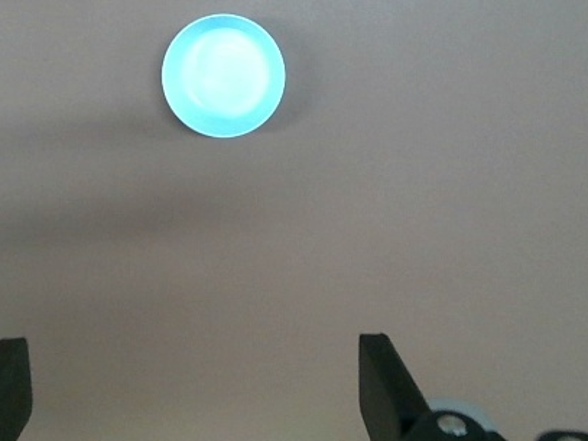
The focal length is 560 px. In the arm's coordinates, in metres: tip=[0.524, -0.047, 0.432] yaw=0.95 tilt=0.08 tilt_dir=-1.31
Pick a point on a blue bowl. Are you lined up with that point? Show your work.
Blue bowl: at (223, 73)
Going straight down, the gripper lands at: (239, 126)
Error right in the picture ≈ -0.017 m
Error up in the picture ≈ 0.053 m
Picture right, in the arm's axes = (cos(yaw), sin(yaw)) = (cos(0.95), sin(0.95)) = (0.582, 0.813)
Picture up, in the arm's axes = (-sin(yaw), cos(yaw)) = (-0.813, 0.582)
Move = error right × picture right + error up × picture up = -0.017 × (0.582, 0.813) + 0.053 × (-0.813, 0.582) = (-0.053, 0.017) m
Target = tip + move = (0.524, -0.047) + (-0.053, 0.017) = (0.471, -0.030) m
Length of the move = √((-0.053)² + 0.017²) = 0.056 m
Lined up (within 0.02 m)? 0.056 ≥ 0.02, so no
